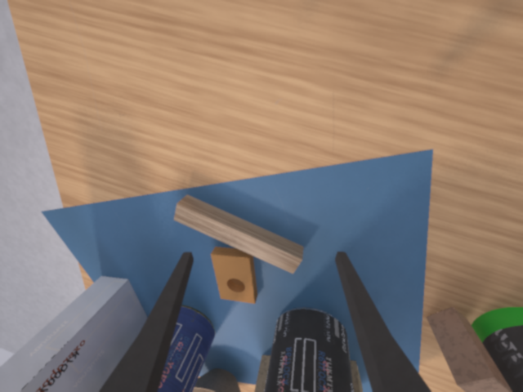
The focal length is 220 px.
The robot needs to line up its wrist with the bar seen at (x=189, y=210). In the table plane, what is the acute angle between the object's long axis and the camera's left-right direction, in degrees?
20

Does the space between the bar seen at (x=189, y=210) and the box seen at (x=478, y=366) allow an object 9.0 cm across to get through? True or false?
true

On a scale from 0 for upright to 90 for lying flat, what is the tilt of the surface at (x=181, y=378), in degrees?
0

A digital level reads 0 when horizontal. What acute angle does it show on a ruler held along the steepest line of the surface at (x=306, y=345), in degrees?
90

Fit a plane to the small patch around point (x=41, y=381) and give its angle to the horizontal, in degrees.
90

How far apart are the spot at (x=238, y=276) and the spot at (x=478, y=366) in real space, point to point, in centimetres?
18.5

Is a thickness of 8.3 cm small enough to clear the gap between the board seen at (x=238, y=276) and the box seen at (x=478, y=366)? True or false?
true

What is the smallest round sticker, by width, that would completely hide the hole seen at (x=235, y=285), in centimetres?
1.9

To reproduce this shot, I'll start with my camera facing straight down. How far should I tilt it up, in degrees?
30

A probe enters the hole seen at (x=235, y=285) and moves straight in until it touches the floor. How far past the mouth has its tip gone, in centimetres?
0.9

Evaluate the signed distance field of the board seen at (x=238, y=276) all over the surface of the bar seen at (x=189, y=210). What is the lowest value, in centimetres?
1.0

